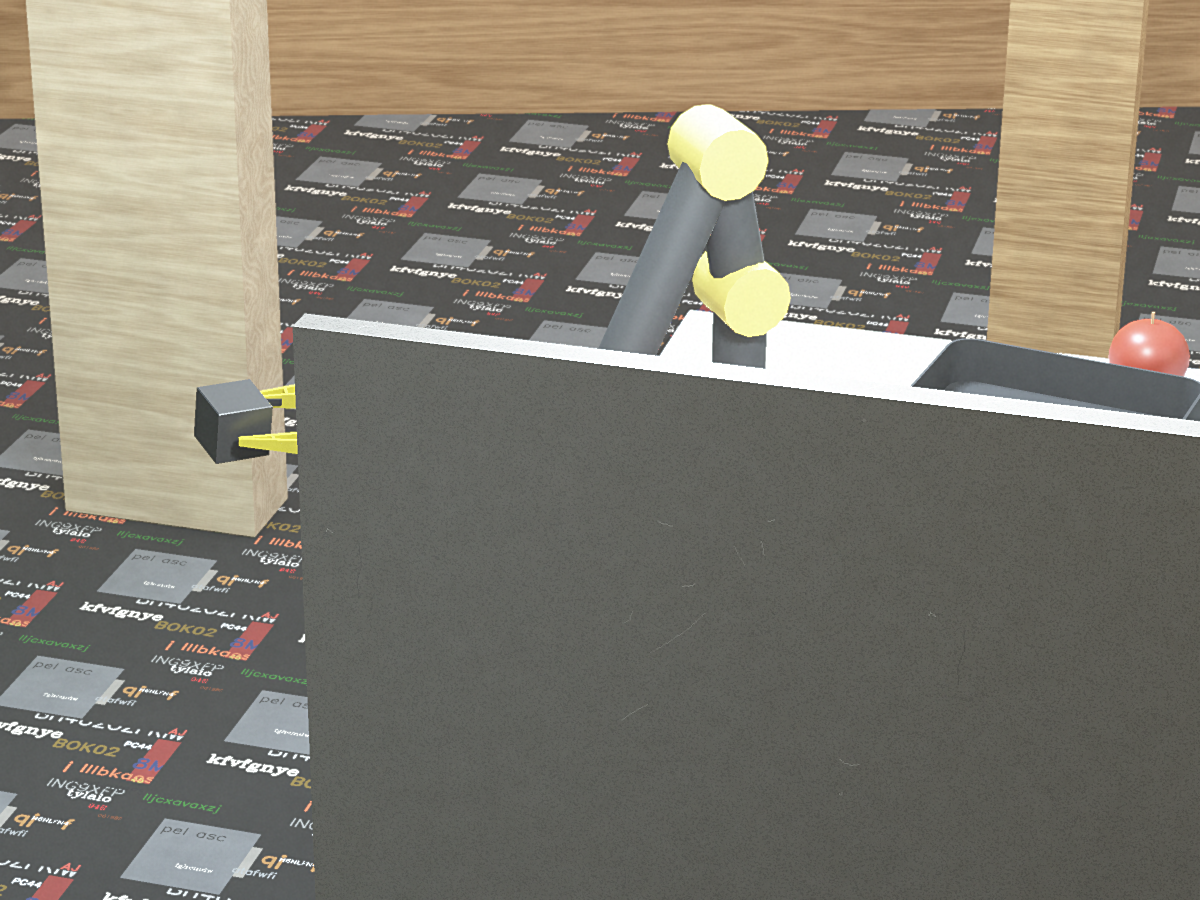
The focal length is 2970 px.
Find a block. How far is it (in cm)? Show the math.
Location: (231, 419)
Opposite edges: (227, 382), (239, 459)
Size in the image = sqrt((239 - 227)**2 + (459 - 382)**2) = 78 px
Actual size ~ 5.9 cm
Depth = focal length * actual size / size in the image = 2970 * 5.9 / 78 = 224.7 cm
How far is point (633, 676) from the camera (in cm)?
174.9
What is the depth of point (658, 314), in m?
2.260
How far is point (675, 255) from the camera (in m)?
2.255
